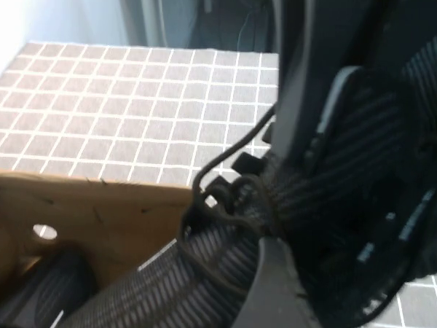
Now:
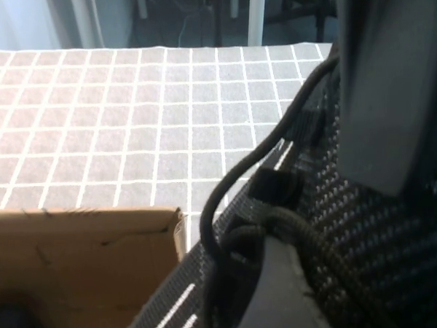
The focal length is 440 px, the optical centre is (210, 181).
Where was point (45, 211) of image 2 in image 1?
[102, 181]
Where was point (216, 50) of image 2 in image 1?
[261, 56]
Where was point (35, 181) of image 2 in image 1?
[95, 158]
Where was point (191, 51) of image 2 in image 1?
[238, 55]
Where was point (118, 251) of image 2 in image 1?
[153, 218]
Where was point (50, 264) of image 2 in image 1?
[102, 223]
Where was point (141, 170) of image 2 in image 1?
[181, 158]
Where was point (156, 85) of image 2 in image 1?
[203, 84]
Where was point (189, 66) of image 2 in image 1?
[234, 69]
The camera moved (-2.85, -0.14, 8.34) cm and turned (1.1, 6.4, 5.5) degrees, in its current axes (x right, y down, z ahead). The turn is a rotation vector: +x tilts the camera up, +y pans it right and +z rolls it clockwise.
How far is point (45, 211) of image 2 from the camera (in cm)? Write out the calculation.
Match in image 1: (102, 181)
Lens distortion: small
Without the rotation = (102, 181) rotated by (-1.1, -6.4, -5.5) degrees = (49, 203)
Disparity in y = 203 - 211 = -8 px, too small to triangulate
Estimated depth ≈ 29.1 cm
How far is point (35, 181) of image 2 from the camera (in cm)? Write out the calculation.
Match in image 1: (95, 158)
Lens distortion: small
Without the rotation = (95, 158) rotated by (-1.1, -6.4, -5.5) degrees = (39, 180)
Disparity in x = 39 - 35 = 4 px, too small to triangulate
Estimated depth ≈ 49.5 cm
